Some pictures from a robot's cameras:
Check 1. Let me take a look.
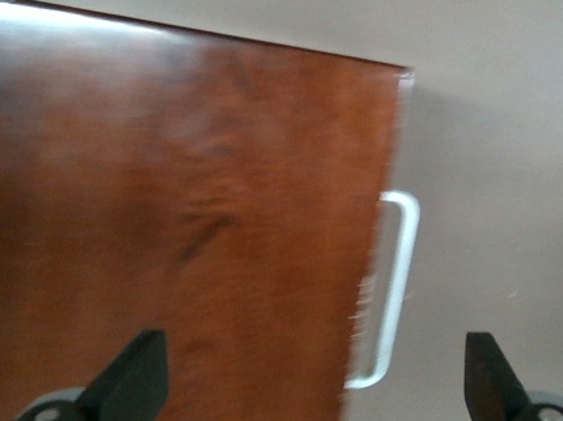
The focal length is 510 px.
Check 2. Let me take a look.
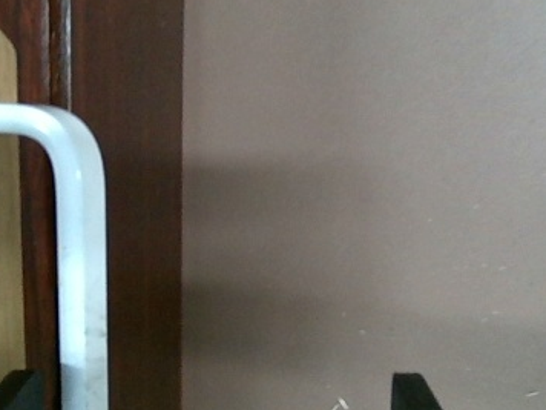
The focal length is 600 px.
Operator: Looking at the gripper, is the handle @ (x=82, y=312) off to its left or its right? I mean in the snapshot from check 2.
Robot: Left, no doubt.
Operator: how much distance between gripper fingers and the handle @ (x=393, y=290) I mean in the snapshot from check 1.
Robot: Looks like 16.5 inches.
